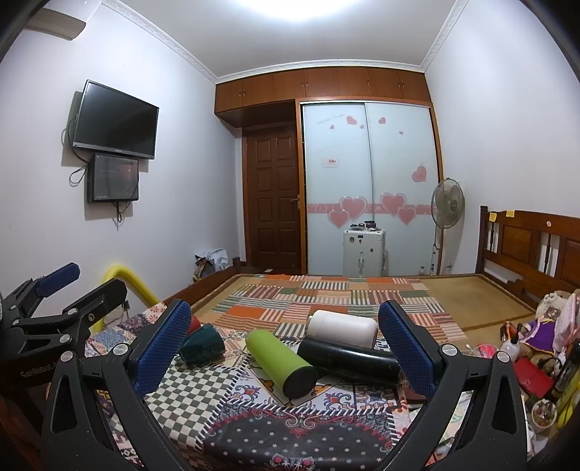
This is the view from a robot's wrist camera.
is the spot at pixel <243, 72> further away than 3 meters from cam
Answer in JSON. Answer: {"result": false}
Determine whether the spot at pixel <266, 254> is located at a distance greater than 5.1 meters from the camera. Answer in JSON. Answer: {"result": false}
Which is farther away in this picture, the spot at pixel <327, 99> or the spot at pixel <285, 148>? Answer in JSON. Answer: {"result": "spot at pixel <285, 148>"}
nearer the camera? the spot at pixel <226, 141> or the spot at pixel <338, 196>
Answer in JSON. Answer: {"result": "spot at pixel <338, 196>"}
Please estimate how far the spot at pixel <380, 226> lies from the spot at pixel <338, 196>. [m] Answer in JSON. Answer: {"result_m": 0.53}
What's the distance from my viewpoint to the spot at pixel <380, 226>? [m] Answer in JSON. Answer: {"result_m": 2.14}
